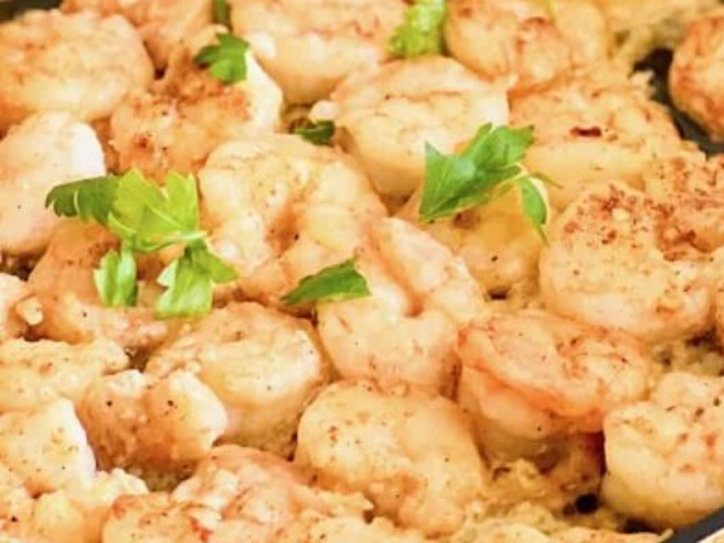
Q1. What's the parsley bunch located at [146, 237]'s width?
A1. 30 mm

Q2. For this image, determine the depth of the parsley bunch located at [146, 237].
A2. 568 mm

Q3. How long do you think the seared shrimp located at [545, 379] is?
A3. 33 mm

